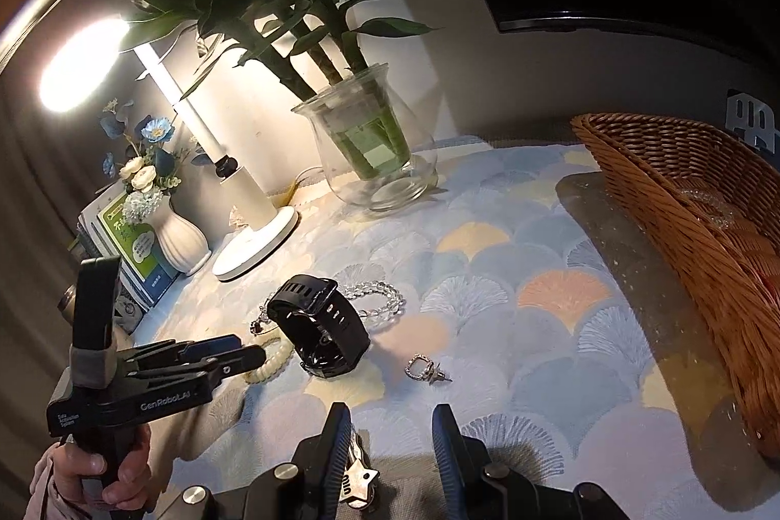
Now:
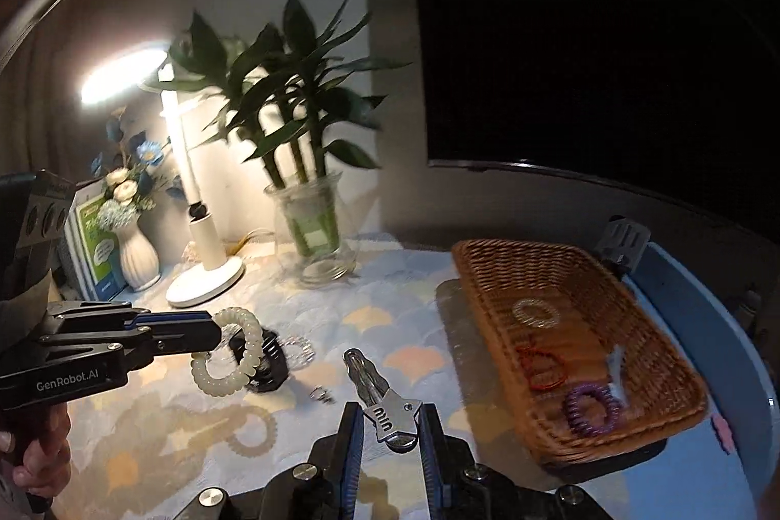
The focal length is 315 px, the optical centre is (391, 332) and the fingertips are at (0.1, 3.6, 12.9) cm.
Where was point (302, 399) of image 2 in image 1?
[393, 380]
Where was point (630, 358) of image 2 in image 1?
out of view
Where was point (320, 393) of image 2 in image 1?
[422, 368]
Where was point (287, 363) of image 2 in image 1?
[365, 325]
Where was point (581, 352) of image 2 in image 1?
[768, 265]
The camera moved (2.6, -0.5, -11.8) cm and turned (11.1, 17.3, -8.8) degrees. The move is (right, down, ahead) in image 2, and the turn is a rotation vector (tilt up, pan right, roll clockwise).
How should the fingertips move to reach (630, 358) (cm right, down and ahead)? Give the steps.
In image 1: out of view, so can't triangulate
Estimated depth ~ 25.0 cm
Right of the camera ~ 24.2 cm
Down from the camera ~ 2.7 cm
From the fingertips = (right, down, depth) - fingertips = (24.2, 2.7, 25.0) - (0.1, 3.6, 12.9) = (24.1, -0.9, 12.1) cm
If I closed now, would that point be between the fingertips? no
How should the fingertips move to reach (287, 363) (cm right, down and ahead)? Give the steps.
In image 1: (365, 325)
Lens distortion: too large to triangulate
Estimated depth ~ 29.5 cm
Right of the camera ~ -10.2 cm
Down from the camera ~ 3.1 cm
From the fingertips = (right, down, depth) - fingertips = (-10.2, 3.1, 29.5) - (0.1, 3.6, 12.9) = (-10.3, -0.5, 16.6) cm
If I closed now, would that point be between the fingertips? no
